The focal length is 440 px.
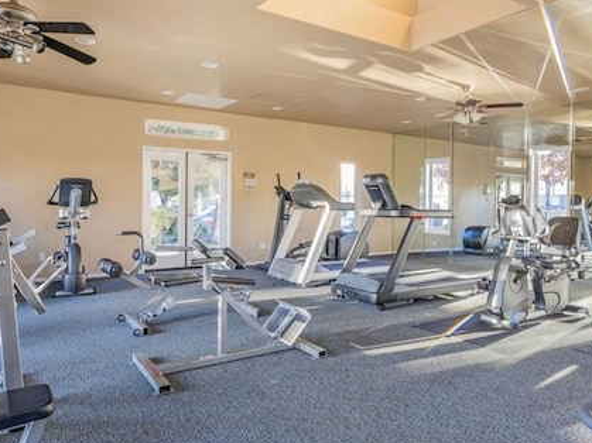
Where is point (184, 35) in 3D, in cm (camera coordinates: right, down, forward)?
(-106, -176, 410)

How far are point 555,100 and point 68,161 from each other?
7565 millimetres

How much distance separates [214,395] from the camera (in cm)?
278

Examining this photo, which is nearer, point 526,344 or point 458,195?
point 526,344

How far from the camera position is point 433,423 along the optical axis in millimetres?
2524

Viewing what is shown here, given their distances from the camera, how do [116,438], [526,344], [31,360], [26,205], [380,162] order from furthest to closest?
[380,162]
[26,205]
[526,344]
[31,360]
[116,438]

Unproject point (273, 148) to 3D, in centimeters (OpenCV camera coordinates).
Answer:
(-45, -140, 842)

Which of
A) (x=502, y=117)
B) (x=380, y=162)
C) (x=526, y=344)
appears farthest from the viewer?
(x=380, y=162)

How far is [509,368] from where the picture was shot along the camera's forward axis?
134 inches

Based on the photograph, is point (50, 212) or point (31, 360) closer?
point (31, 360)

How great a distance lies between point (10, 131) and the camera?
5.83 m

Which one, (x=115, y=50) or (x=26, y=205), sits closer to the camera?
(x=115, y=50)

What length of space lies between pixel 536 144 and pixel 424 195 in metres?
2.54

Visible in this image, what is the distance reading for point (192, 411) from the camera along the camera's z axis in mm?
2577

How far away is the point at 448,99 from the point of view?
6974mm

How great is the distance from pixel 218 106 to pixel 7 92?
302 cm

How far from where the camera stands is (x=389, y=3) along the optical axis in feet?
15.0

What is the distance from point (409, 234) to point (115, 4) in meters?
3.78

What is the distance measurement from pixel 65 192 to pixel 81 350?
269cm

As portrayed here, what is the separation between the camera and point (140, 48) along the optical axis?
4426mm

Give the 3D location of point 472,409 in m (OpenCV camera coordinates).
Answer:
(1.04, 1.11, 2.71)

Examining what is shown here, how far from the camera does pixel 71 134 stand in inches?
249

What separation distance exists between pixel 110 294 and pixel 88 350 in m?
2.13
